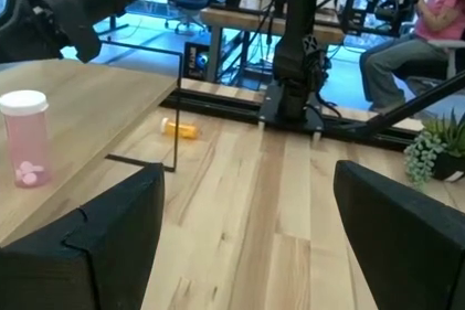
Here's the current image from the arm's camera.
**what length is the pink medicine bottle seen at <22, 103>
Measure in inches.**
~2.6 in

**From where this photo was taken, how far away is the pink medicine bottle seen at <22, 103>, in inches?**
~8.8 in

